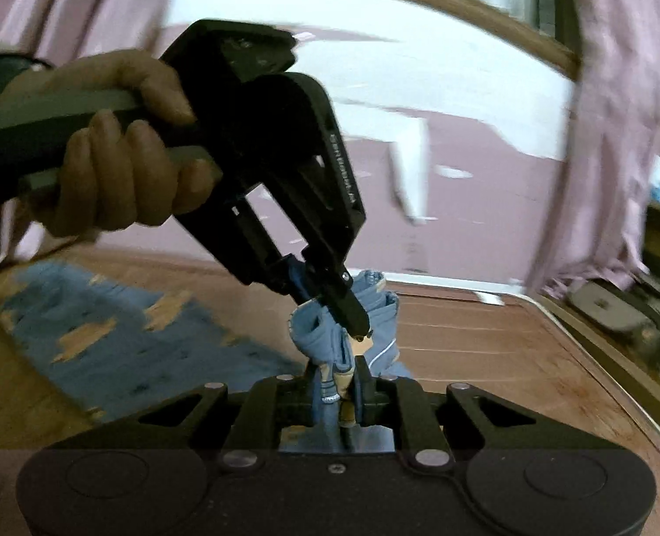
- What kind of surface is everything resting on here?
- A brown, wood-look surface.
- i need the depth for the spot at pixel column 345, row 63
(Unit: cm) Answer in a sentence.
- Seen from the camera, the spot at pixel column 345, row 63 lies at a depth of 48.6cm.
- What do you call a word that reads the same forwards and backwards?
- It's called a palindrome.
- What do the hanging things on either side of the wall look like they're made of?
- They look like they're made of a soft, slightly shiny pink fabric.
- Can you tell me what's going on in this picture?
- A hand holds a black gripper tool that is pinching a bunched-up piece of patterned blue cloth, with another black gripper's jaws at the bottom of the view.
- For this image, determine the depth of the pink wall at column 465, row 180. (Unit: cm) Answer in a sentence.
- The pink wall at column 465, row 180 is at a depth of 57.1cm.
